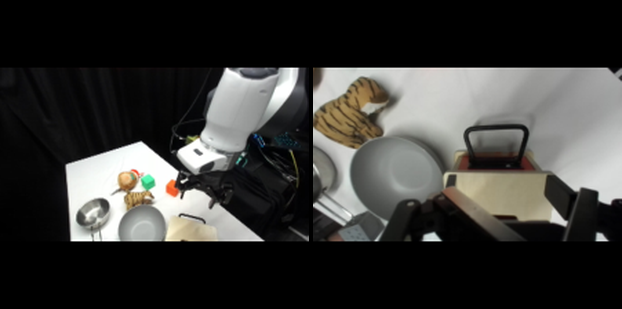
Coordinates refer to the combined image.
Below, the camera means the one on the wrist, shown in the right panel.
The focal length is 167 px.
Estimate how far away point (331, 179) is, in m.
0.357
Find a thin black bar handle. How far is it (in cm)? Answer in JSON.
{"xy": [495, 141], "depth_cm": 32.1}
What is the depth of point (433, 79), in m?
0.295
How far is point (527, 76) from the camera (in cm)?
28.2
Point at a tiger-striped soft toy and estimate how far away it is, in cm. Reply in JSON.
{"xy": [348, 113], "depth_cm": 26.7}
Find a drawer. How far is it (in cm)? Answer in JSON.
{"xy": [498, 187], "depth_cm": 22.9}
